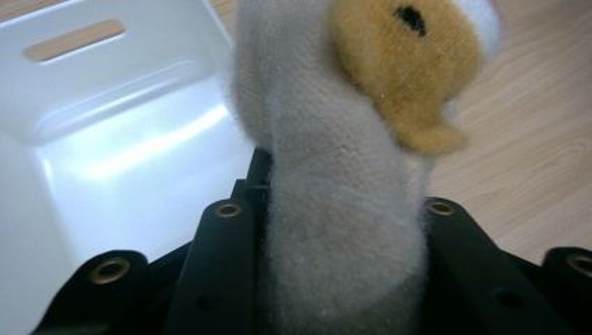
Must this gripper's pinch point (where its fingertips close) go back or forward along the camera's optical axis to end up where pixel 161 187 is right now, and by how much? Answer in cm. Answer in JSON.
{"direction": "forward", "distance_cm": 15.9}

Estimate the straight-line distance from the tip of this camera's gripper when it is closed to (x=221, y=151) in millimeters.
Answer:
190

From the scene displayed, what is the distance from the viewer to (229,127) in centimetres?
29.0

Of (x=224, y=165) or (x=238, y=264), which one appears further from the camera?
(x=224, y=165)

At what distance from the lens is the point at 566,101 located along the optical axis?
338 mm

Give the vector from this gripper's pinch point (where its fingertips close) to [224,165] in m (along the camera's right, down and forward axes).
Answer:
(-0.077, -0.010, 0.169)

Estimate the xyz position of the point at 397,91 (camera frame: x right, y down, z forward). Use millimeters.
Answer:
(25, -19, 74)

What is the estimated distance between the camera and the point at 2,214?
0.757 feet

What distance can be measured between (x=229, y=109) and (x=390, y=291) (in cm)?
25.8

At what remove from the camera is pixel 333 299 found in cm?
6.2

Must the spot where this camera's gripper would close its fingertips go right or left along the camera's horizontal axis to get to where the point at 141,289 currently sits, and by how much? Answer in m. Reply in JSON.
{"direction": "left", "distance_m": 0.041}

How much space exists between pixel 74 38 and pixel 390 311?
356 millimetres

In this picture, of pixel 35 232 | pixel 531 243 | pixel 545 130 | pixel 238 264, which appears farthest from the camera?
pixel 545 130

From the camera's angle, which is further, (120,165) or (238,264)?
(120,165)

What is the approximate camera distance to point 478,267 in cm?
6.0

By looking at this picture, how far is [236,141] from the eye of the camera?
289 millimetres

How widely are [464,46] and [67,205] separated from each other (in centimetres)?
31.2

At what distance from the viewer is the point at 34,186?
10.06 inches

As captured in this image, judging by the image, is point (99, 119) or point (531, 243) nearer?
point (99, 119)

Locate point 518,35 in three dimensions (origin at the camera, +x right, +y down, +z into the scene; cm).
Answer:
(25.7, -15.3, 34.7)

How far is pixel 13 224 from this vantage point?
0.771 feet

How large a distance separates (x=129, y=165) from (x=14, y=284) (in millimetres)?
118

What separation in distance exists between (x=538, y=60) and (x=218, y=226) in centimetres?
42.3

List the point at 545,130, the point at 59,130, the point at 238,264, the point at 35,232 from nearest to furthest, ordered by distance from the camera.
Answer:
the point at 238,264, the point at 35,232, the point at 59,130, the point at 545,130

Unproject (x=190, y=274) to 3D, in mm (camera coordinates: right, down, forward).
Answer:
(-21, 21, 59)

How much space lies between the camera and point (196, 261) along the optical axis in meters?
0.062

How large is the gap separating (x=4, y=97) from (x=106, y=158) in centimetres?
10.3
